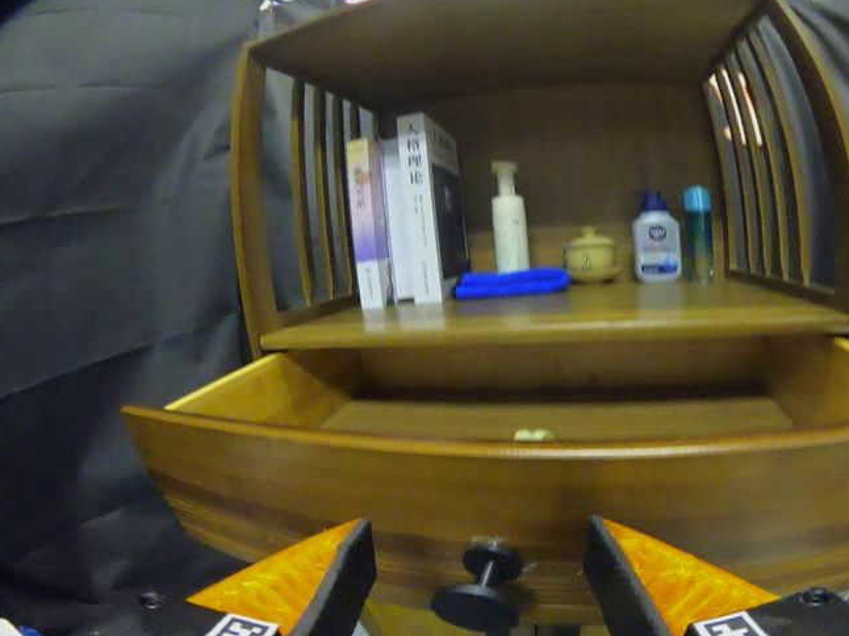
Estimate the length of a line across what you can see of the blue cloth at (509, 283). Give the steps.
Physical size: about 13.5 cm
Endpoints: (454, 286), (570, 280)
Apparent size = sqrt((570 - 454)^2 + (286 - 280)^2) = 116 px
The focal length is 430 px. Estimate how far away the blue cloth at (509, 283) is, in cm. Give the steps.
Distance from the camera = focal length * physical size / apparent size = 430 * 13.5 / 116 = 50.0 cm
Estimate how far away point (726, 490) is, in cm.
14.4
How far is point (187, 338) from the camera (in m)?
0.780
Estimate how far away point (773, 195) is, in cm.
35.9
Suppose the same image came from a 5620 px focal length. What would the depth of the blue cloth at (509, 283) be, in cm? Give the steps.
Distance from the camera = focal length * physical size / apparent size = 5620 * 13.5 / 116 = 654.1 cm
